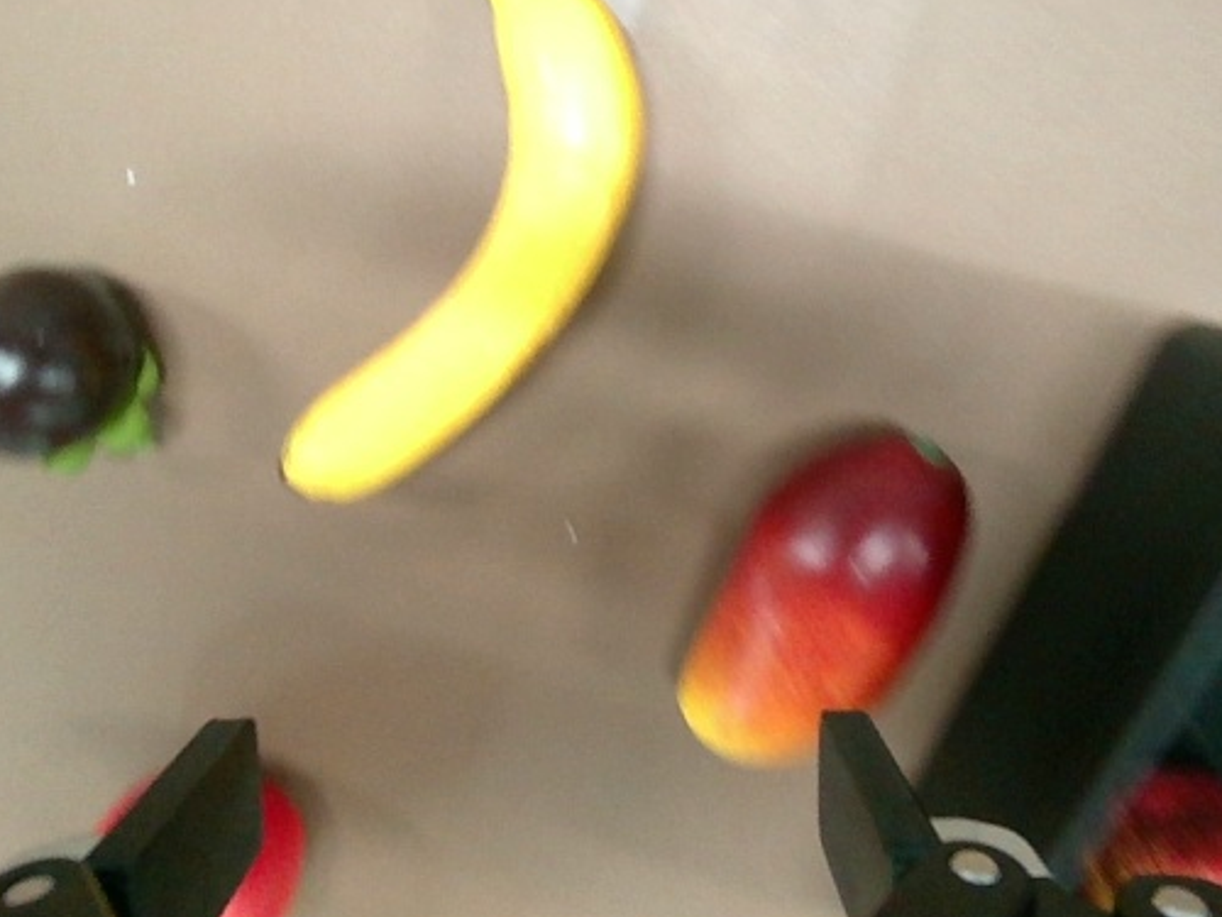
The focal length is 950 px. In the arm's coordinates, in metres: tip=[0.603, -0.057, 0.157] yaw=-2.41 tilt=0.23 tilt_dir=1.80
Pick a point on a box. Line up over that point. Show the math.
Box: at (1184, 517)
Going straight down, the gripper lands at: (627, 423)
Offset right in the image ~ 0.150 m
Offset up in the image ~ 0.000 m
Image right, in the arm's axes = (cos(yaw), sin(yaw)) = (cos(-2.41), sin(-2.41)) = (-0.744, -0.668)
Image up, in the arm's axes = (-sin(yaw), cos(yaw)) = (0.668, -0.744)
Move = offset right * image right + offset up * image up = 0.150 * (-0.744, -0.668) + 0.000 * (0.668, -0.744) = (-0.112, -0.100) m
Goal = tip + move = (0.603, -0.057) + (-0.112, -0.100) = (0.491, -0.157) m
Distance to move = sqrt((-0.112)**2 + (-0.100)**2) = 0.150 m
Lined up before the move (within 0.02 m)? 0.150 >= 0.02, so no
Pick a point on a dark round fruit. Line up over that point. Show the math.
Dark round fruit: at (37, 365)
Going straight down, the gripper lands at: (627, 423)
Offset right in the image ~ -0.172 m
Offset up in the image ~ 0.032 m
Image right, in the arm's axes = (cos(yaw), sin(yaw)) = (cos(-2.41), sin(-2.41)) = (-0.744, -0.668)
Image up, in the arm's axes = (-sin(yaw), cos(yaw)) = (0.668, -0.744)
Move = offset right * image right + offset up * image up = -0.172 * (-0.744, -0.668) + 0.032 * (0.668, -0.744) = (0.149, 0.091) m
Goal = tip + move = (0.603, -0.057) + (0.149, 0.091) = (0.752, 0.034) m
Distance to move = sqrt(0.149**2 + 0.091**2) = 0.175 m
Lined up before the move (within 0.02 m)? 0.175 >= 0.02, so no
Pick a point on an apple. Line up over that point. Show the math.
Apple: at (1220, 844)
Going straight down, the gripper lands at: (627, 423)
Offset right in the image ~ 0.189 m
Offset up in the image ~ -0.122 m
Image right, in the arm's axes = (cos(yaw), sin(yaw)) = (cos(-2.41), sin(-2.41)) = (-0.744, -0.668)
Image up, in the arm's axes = (-sin(yaw), cos(yaw)) = (0.668, -0.744)
Move = offset right * image right + offset up * image up = 0.189 * (-0.744, -0.668) + (-0.122) * (0.668, -0.744) = (-0.222, -0.035) m
Goal = tip + move = (0.603, -0.057) + (-0.222, -0.035) = (0.381, -0.092) m
Distance to move = sqrt((-0.222)**2 + (-0.035)**2) = 0.225 m
Lined up before the move (within 0.02 m)? 0.225 >= 0.02, so no
